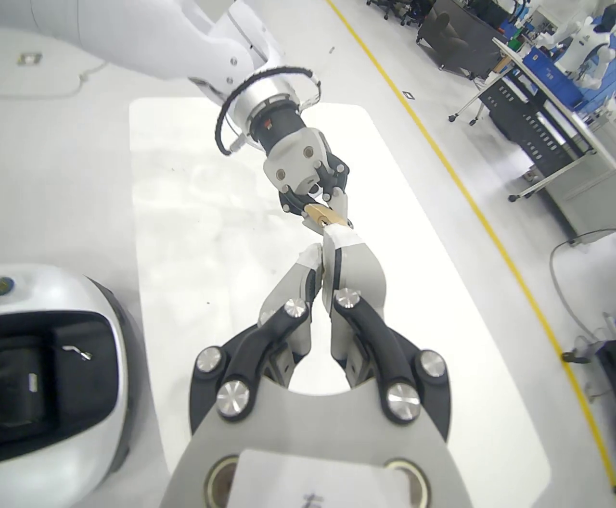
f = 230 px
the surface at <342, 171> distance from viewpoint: 0.24 m.
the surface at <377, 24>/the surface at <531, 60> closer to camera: The surface at <531, 60>.
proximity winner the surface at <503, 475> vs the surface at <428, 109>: The surface at <503, 475>.
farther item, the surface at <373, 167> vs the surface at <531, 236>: The surface at <531, 236>.
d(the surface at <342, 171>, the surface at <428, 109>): 2.99 m.
